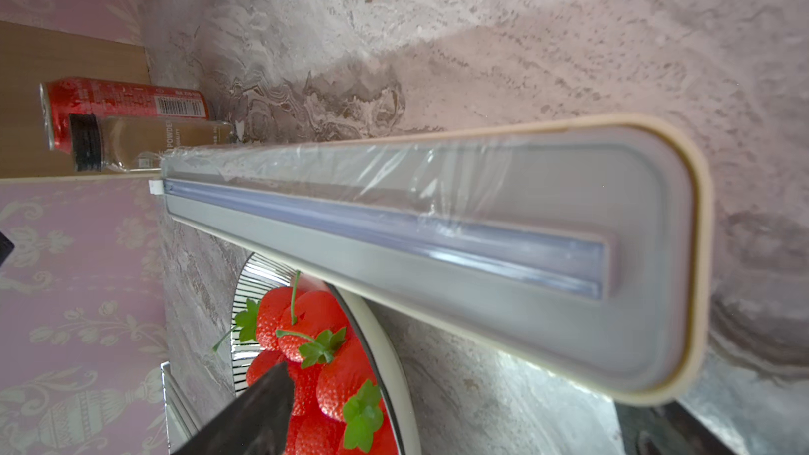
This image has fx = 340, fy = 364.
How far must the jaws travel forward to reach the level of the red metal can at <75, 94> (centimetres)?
21.8 centimetres
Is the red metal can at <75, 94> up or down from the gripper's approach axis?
up
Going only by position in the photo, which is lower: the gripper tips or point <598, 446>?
point <598, 446>
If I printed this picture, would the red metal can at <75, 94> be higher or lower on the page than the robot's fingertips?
higher
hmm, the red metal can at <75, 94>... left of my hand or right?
left
